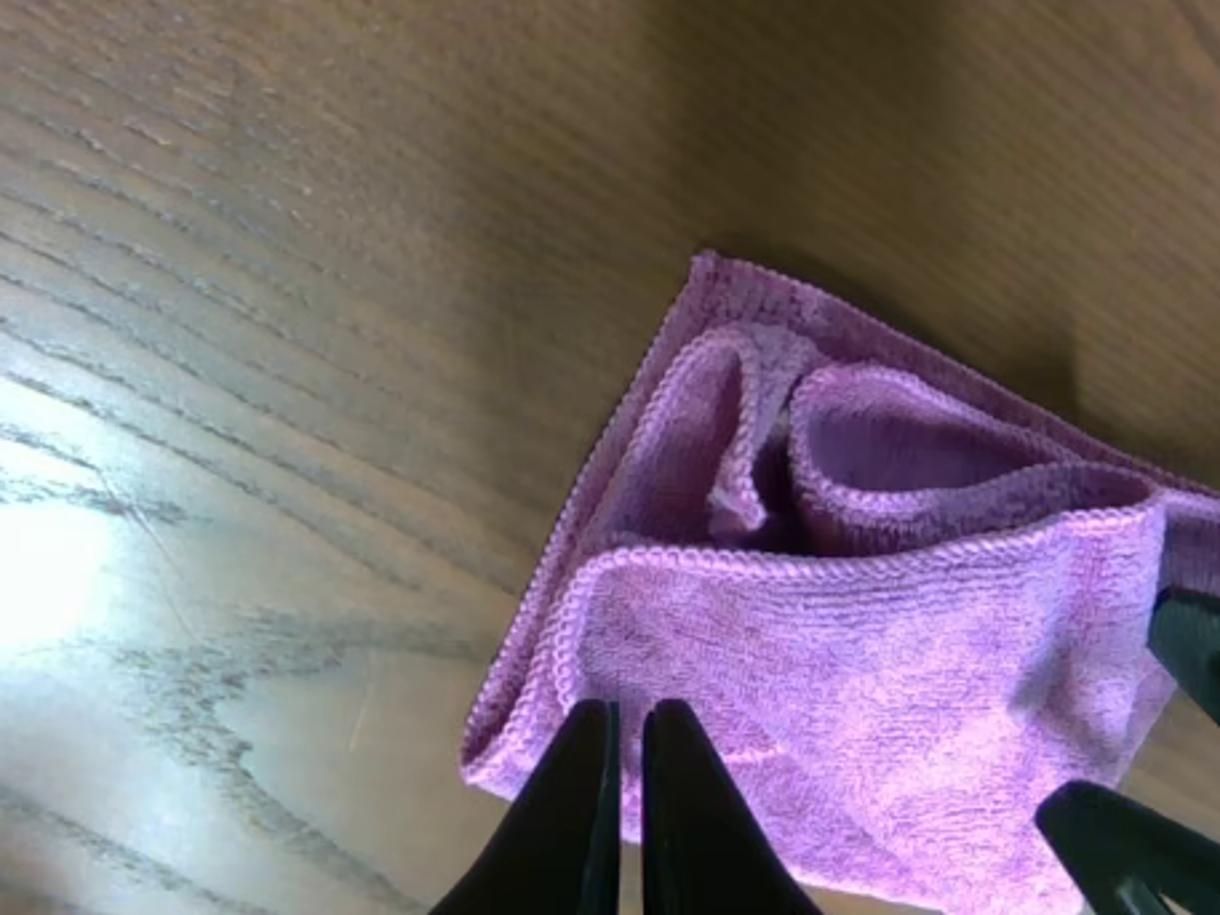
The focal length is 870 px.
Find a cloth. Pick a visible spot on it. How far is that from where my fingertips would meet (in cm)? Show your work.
Where the fingertips would meet: pixel (617, 744), depth: about 9.5 cm
Cloth: pixel (860, 558), depth: about 16.5 cm
Ahead = object depth - fingertip depth = 16.5 - 9.5 = 7.0 cm
Right of the fingertips: about 4.6 cm
Down from the fingertips: about -1.1 cm
Distance = sqrt(ahead^2 + right^2 + down^2) = sqrt(7.0^2 + 4.6^2 + (-1.1)^2) = 8.4 cm
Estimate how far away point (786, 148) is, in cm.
18.4
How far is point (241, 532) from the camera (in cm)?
16.9
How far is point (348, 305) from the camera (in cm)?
16.6
